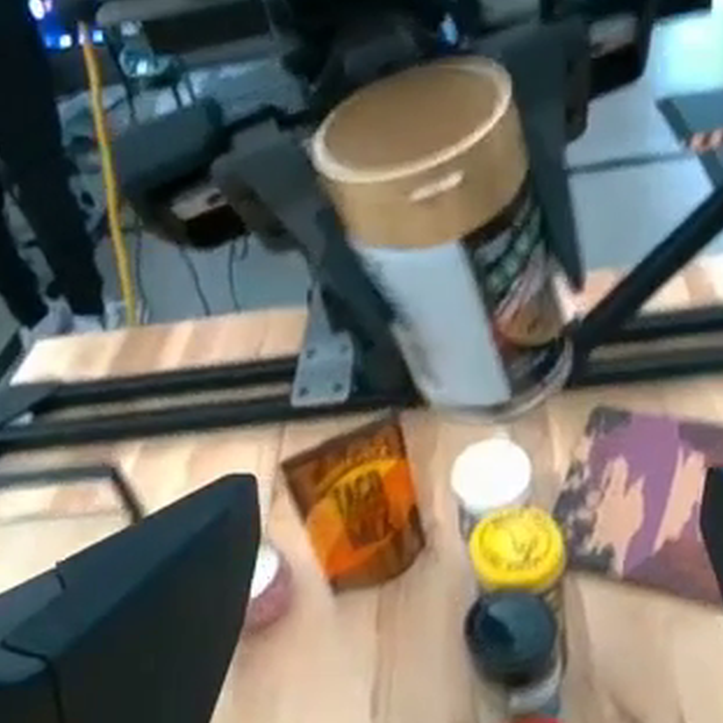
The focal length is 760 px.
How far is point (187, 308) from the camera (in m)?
2.225
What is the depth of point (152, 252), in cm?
255.7
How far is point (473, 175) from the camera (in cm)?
20.0
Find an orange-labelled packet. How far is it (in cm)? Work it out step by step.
Pixel: (349, 477)
Endpoints: (307, 529), (414, 488)
Size in the image = √((414 - 307)² + (529 - 488)²) = 115 px
Real size ≈ 7.3 cm
Distance from the camera = focal length · real size / size in the image = 760 · 7.3 / 115 = 48.2 cm
